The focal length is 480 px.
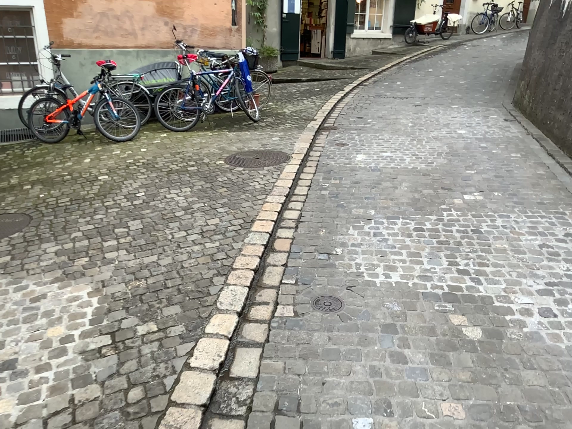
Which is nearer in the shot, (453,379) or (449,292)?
(453,379)

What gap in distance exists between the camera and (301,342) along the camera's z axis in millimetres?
2344

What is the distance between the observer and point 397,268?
9.88 ft

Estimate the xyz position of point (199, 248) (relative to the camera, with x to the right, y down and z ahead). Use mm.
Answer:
(-565, 228, 3262)

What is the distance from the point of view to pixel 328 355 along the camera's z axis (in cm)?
225

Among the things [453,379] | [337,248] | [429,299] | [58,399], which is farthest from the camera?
[337,248]

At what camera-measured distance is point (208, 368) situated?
212 cm

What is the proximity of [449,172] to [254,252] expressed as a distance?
99.9 inches

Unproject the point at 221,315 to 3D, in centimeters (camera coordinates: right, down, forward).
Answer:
(-32, 53, 251)

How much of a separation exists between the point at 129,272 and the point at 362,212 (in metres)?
1.89

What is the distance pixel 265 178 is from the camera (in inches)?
183

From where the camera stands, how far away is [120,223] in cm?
379

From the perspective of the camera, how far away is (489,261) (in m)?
3.07

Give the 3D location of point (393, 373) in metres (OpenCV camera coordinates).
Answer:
(0.50, 0.71, 2.12)

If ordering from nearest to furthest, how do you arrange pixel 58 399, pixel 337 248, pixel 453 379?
1. pixel 58 399
2. pixel 453 379
3. pixel 337 248

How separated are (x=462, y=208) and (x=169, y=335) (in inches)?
105

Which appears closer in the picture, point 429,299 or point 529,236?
point 429,299

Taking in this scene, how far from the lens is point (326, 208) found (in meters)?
3.99

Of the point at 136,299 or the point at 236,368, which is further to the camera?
the point at 136,299

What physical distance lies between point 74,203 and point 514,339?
145 inches

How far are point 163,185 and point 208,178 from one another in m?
0.44

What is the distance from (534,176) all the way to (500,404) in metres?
3.29

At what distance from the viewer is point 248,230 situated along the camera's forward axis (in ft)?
11.6
